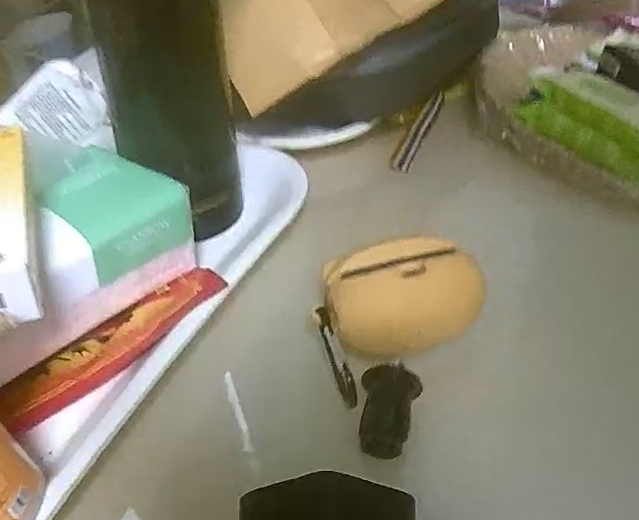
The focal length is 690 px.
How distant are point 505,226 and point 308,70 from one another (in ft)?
0.456

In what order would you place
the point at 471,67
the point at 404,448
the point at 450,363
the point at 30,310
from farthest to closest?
1. the point at 471,67
2. the point at 450,363
3. the point at 404,448
4. the point at 30,310

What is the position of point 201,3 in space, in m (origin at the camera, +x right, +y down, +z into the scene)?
(-0.055, -0.124, 0.311)

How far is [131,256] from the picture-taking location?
301 mm

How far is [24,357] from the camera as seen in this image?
274 millimetres

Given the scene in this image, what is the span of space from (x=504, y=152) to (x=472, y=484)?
255 mm

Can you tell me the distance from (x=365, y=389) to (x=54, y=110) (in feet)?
0.709

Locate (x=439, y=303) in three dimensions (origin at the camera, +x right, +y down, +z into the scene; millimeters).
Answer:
(49, 17, 282)

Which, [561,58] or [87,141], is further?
[561,58]

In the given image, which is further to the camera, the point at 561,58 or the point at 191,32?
the point at 561,58

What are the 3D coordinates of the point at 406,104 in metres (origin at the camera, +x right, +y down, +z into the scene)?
(0.055, -0.102, 0.439)

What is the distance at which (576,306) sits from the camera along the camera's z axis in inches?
12.75

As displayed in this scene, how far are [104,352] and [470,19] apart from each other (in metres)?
0.333

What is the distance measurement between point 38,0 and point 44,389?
703 mm

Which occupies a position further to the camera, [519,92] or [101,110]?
[519,92]

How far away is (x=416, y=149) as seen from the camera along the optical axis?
44.6cm

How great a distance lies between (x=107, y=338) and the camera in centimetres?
30.5

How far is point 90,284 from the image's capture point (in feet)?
0.950

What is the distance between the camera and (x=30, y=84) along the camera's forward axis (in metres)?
0.333

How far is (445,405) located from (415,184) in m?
0.170

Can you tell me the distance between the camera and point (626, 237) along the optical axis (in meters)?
0.367

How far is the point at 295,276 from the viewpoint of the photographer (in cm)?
35.1

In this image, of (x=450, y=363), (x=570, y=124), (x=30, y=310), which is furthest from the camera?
(x=570, y=124)
